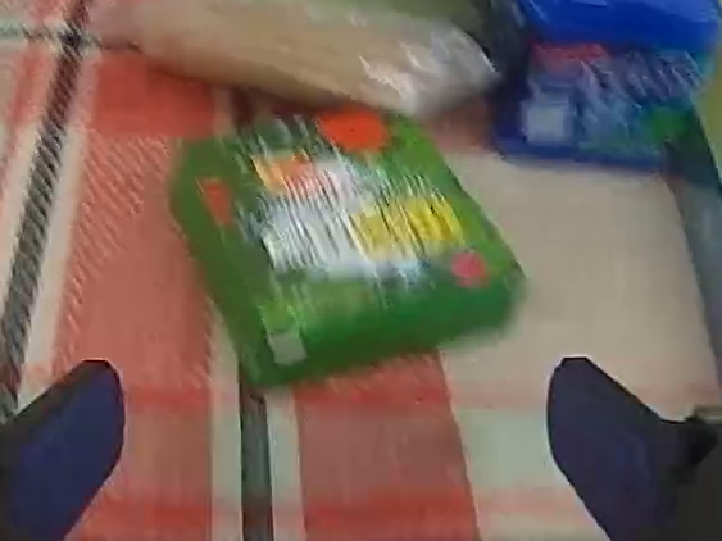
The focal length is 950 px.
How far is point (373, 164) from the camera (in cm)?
21.0
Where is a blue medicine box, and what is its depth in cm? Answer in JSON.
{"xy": [608, 24], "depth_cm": 22.9}
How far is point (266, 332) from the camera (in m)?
0.177
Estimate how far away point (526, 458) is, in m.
0.180
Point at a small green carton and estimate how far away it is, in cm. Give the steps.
Location: (337, 239)
Opposite edges: (203, 274), (473, 201)
Apparent size = sqrt((473 - 203)^2 + (274 - 201)^2) = 280 px
True size ≈ 6.0 cm
Depth = focal length * true size / apparent size = 950 * 6.0 / 280 = 20.4 cm
